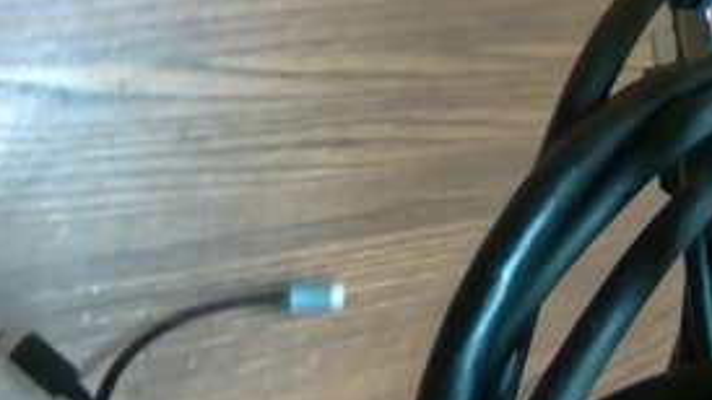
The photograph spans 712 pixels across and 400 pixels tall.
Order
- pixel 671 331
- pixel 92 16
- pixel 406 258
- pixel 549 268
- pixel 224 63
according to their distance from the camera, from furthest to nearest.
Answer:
1. pixel 671 331
2. pixel 406 258
3. pixel 224 63
4. pixel 92 16
5. pixel 549 268

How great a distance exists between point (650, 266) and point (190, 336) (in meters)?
0.278

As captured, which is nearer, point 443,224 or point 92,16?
point 92,16

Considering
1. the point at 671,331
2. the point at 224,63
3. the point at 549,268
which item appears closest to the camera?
the point at 549,268

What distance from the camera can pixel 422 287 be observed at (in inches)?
15.91

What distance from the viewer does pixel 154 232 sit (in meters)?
0.341

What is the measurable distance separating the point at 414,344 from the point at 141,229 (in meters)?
0.139

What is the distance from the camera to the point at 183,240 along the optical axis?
1.139 feet

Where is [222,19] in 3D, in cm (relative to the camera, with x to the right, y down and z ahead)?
(-5.4, -7.4, 36.1)

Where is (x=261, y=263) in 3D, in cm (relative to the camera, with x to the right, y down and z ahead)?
(-3.9, 2.7, 36.4)

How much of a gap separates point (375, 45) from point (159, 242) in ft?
0.446

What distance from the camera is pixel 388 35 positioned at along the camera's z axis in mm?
402

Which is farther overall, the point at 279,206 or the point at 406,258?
the point at 406,258

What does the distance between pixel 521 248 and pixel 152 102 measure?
28.0 cm

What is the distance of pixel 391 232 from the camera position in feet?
1.303

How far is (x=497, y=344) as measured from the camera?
8.4 cm

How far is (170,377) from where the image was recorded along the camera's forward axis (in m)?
0.342

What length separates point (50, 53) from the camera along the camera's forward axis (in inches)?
12.84

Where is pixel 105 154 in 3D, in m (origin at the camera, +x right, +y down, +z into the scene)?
(-0.094, -0.017, 0.334)

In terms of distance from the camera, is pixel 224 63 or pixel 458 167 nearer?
pixel 224 63

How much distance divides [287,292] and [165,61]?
0.352 feet

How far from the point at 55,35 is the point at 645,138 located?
282 millimetres

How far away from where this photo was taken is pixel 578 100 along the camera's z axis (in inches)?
4.41
